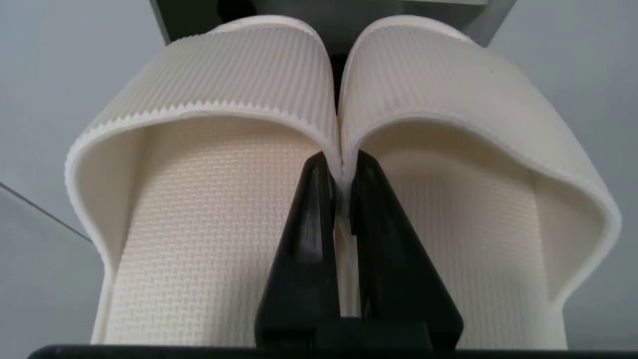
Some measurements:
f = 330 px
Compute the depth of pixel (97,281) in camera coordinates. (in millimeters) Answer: 527 mm.
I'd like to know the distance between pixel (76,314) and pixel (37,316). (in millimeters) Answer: 77 mm.
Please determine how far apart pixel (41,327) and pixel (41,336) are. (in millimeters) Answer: 17 mm.
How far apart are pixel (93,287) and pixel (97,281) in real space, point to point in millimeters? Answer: 29 mm.
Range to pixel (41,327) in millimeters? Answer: 662 mm.
